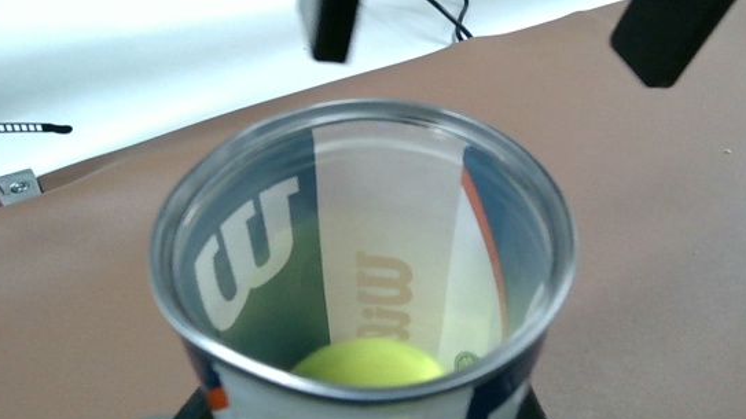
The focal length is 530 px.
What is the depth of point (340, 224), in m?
0.15
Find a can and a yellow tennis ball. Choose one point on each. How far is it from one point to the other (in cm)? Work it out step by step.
Can: at (544, 278), depth ≈ 11.2 cm
Yellow tennis ball: at (370, 361), depth ≈ 17.5 cm
Offset across the image ≈ 5.5 cm
Depth offset = 17.5 − 11.2 = 6.3 cm
Straight-line distance = √(offset across the image² + depth offset²) = √(5.5² + 6.3²) = 8.4 cm
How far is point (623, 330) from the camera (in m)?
0.33
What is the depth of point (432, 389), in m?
0.08
